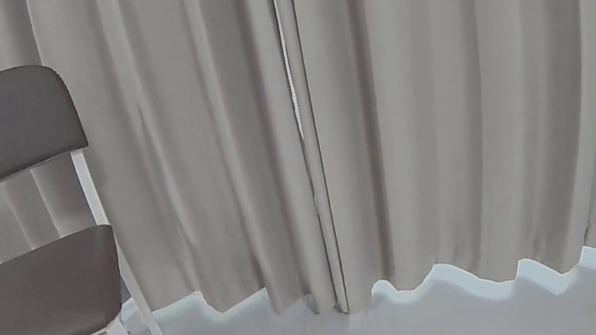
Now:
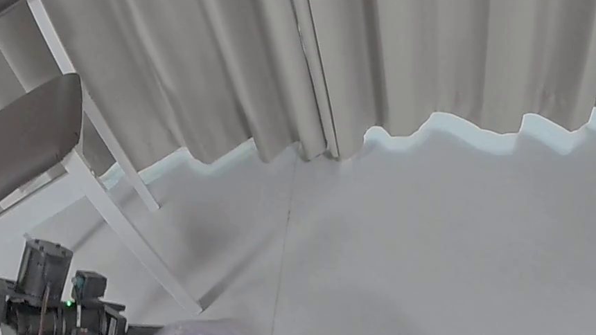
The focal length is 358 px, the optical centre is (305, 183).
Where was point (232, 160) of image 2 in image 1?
[245, 309]
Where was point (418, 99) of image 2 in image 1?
[422, 252]
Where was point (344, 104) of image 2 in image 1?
[353, 259]
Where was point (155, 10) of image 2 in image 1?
[185, 171]
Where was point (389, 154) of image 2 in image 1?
[395, 307]
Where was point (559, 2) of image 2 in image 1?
[544, 163]
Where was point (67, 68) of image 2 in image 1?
[101, 219]
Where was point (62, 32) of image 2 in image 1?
[97, 180]
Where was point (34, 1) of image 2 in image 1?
[76, 155]
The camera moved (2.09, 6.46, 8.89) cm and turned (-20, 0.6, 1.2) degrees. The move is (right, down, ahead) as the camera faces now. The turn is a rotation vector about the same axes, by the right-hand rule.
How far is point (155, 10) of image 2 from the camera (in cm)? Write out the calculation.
Match in image 1: (185, 171)
Lens distortion: too large to triangulate
Depth by eye ≈ 70.9 cm
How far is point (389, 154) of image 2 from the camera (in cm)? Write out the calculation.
Match in image 1: (395, 307)
Lens distortion: too large to triangulate
Depth by eye ≈ 89.4 cm
